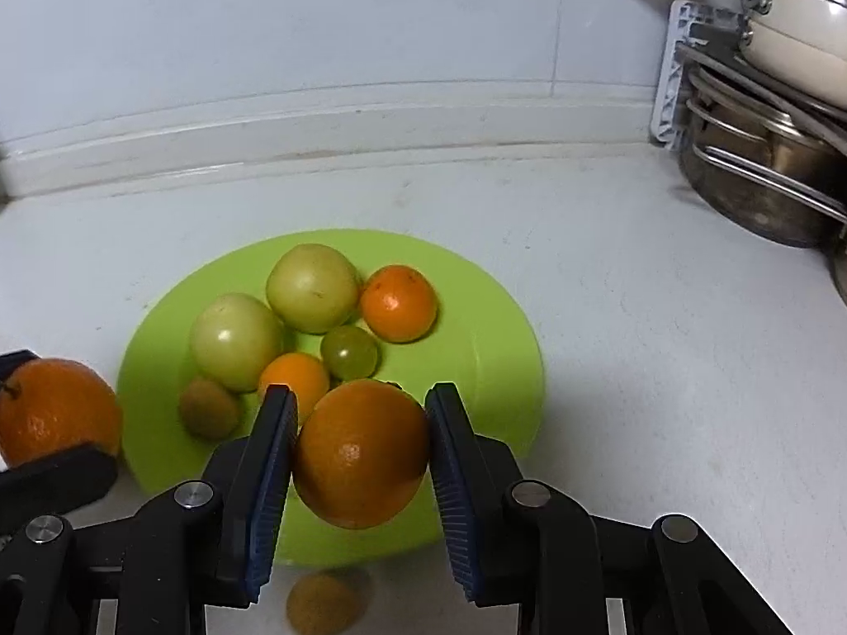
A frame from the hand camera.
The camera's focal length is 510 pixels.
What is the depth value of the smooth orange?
9.8 centimetres
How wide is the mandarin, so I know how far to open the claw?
3.9 centimetres
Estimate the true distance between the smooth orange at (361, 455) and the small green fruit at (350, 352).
14.7 centimetres
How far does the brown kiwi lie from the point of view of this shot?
21.9 centimetres
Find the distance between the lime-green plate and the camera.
25.4 centimetres
